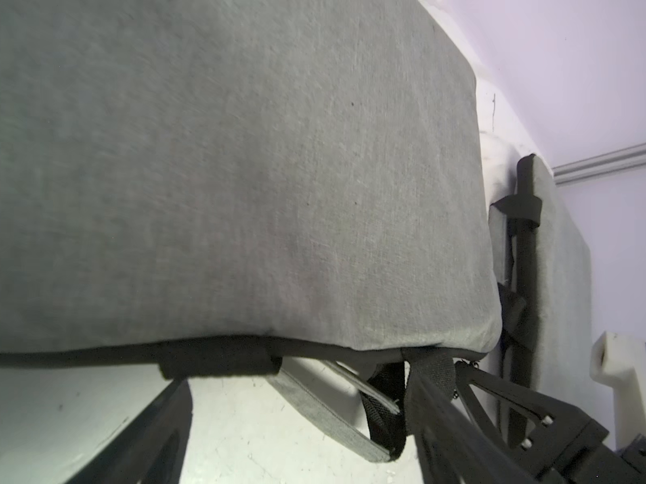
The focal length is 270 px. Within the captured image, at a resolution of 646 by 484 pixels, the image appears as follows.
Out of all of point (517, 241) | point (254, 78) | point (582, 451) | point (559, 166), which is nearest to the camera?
point (254, 78)

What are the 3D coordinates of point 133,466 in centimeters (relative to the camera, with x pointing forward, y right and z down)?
(5.9, -4.3, 4.8)

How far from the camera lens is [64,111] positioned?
0.083 metres

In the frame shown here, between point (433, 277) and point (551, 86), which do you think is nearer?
point (433, 277)

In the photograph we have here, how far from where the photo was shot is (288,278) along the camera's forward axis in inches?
4.80

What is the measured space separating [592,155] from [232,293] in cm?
80.0

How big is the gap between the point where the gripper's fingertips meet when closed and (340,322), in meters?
0.044

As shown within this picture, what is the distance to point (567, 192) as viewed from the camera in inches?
24.81

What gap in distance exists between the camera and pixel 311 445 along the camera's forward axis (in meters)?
0.170

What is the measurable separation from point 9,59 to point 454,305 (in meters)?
0.238

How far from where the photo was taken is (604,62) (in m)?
0.442

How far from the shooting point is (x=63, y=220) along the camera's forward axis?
80 mm

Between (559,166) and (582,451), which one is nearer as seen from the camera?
(582,451)

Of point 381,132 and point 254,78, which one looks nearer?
point 254,78

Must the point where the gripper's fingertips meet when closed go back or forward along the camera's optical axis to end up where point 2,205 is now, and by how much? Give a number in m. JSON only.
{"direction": "back", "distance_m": 0.022}

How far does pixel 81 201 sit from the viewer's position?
8.3 cm

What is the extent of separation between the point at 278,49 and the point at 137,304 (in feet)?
0.419

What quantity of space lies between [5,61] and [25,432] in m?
0.123

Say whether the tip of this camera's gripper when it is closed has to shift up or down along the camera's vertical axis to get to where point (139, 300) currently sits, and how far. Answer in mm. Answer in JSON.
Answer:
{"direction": "up", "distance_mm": 31}

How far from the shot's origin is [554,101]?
508 millimetres

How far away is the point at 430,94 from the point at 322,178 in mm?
155

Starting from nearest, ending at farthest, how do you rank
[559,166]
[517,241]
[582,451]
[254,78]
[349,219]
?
[254,78] → [349,219] → [582,451] → [517,241] → [559,166]

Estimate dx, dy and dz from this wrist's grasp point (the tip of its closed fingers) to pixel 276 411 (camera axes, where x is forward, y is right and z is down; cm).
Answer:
(6.3, -2.2, 4.4)

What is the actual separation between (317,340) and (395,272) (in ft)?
0.214

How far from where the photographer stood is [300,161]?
0.444 feet

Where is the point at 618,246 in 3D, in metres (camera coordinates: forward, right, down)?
(0.546, 0.556, 0.007)

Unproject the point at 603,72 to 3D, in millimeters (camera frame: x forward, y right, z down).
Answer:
(455, 443, -253)
